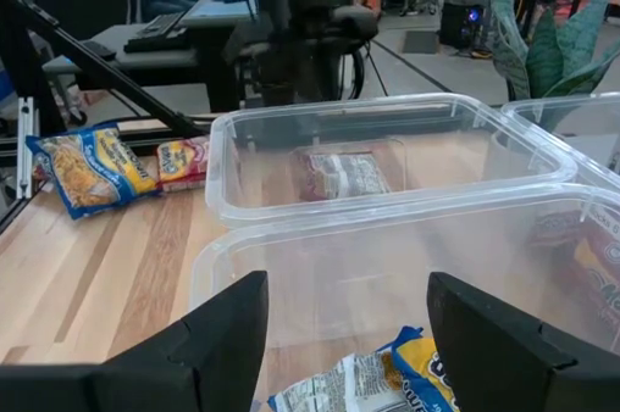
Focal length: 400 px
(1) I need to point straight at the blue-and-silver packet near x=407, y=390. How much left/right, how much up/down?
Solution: Go 0.046 m to the right and 0.116 m down.
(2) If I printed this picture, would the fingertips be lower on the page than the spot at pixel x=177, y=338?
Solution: No.
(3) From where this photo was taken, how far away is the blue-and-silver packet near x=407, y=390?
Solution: Depth: 0.230 m.
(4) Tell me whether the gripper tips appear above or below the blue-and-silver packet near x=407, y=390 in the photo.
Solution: In the photo, the gripper tips are above the blue-and-silver packet near x=407, y=390.
